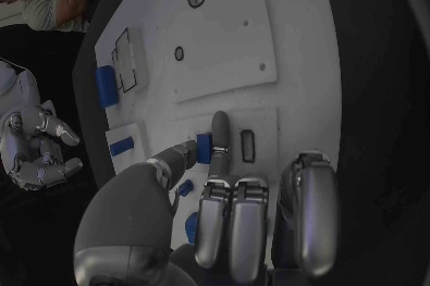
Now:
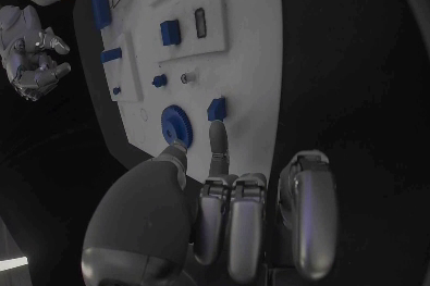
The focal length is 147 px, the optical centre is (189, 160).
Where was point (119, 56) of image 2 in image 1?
[130, 146]
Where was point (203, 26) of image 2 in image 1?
[250, 150]
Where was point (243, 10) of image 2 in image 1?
[298, 137]
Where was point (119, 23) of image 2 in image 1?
[129, 107]
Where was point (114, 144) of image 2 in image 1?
hidden
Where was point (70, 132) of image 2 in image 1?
[67, 190]
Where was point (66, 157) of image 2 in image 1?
[63, 216]
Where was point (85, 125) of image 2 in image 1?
[82, 184]
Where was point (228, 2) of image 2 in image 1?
[280, 125]
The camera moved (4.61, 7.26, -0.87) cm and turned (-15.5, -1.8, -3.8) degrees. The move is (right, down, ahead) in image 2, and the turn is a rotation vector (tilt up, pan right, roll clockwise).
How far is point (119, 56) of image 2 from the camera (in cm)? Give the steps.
In image 1: (130, 146)
Lens distortion: too large to triangulate
Estimated depth ≈ 23.1 cm
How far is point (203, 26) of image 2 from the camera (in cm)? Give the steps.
In image 1: (250, 150)
Lens distortion: too large to triangulate
Estimated depth ≈ 12.5 cm
